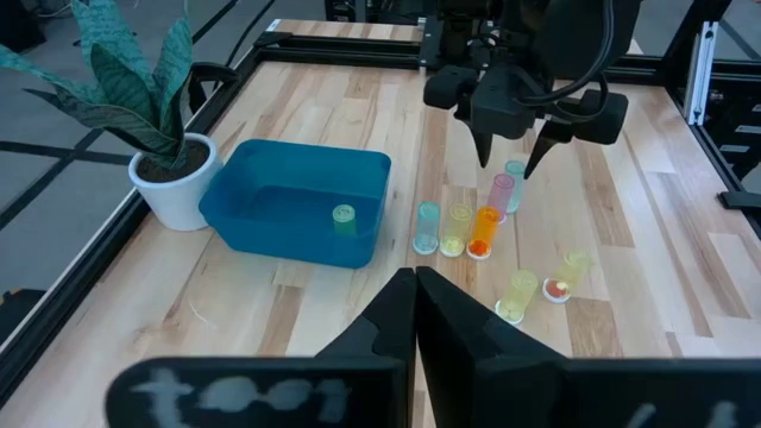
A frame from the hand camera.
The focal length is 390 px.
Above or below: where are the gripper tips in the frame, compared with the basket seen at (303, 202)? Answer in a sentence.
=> The gripper tips appear below the basket seen at (303, 202) in the frame.
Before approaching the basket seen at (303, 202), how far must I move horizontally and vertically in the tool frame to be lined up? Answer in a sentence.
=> It's 10.9 centimetres left and 9.0 centimetres down in the gripper's frame.
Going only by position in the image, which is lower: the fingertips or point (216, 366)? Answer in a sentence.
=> Point (216, 366) is lower in the image.
